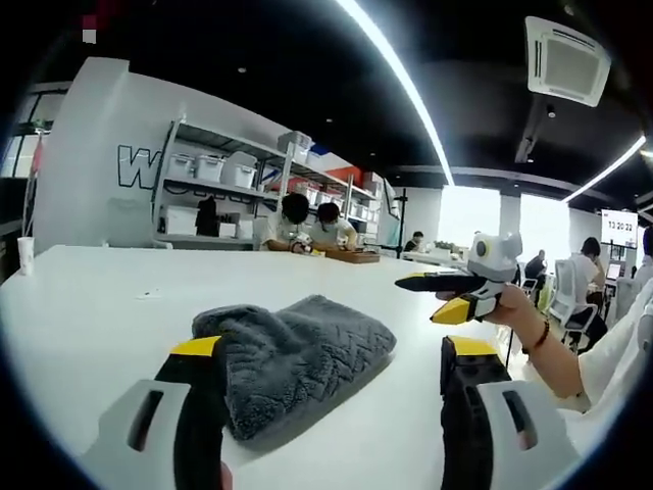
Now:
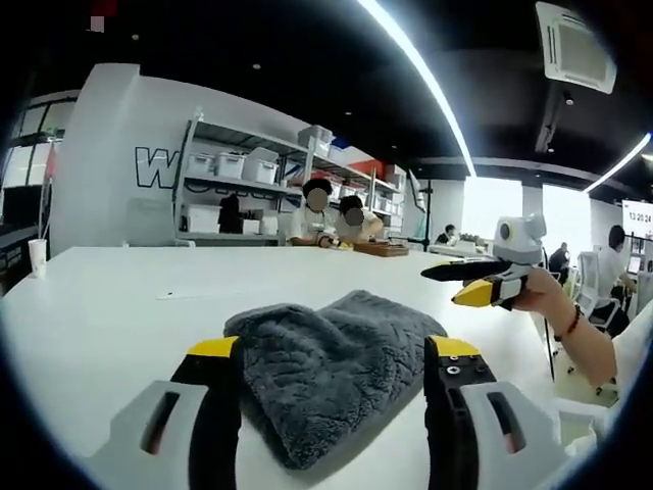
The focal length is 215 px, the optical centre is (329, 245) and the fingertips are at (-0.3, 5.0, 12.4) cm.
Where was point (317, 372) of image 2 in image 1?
[265, 362]
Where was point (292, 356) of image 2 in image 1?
[246, 349]
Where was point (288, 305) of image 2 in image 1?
[246, 306]
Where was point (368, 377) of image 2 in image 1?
[305, 368]
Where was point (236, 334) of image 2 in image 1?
[202, 329]
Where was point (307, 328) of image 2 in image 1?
[262, 326]
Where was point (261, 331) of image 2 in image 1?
[222, 327]
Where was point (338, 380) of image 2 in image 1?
[280, 369]
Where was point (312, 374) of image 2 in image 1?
[260, 363]
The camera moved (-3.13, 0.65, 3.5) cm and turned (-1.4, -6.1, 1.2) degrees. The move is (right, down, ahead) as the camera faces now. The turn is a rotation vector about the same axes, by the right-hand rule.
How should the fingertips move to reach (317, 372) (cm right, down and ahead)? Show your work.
Match in image 1: (265, 362)
Lens distortion: too large to triangulate
Depth by eye ≈ 15.8 cm
Right of the camera ≈ -1.0 cm
Down from the camera ≈ 10.7 cm
From the fingertips = (right, down, depth) - fingertips = (-1.0, 10.7, 15.8) - (-0.3, 5.0, 12.4) = (-0.7, 5.7, 3.4) cm
Between the fingers? no
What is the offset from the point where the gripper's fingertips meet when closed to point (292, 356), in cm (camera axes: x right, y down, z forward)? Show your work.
Match in image 1: (246, 349)
Lens distortion: too large to triangulate
Depth by eye ≈ 17.3 cm
Right of the camera ≈ -3.4 cm
Down from the camera ≈ 10.0 cm
From the fingertips = (right, down, depth) - fingertips = (-3.4, 10.0, 17.3) - (-0.3, 5.0, 12.4) = (-3.1, 5.0, 4.9) cm
Between the fingers? no
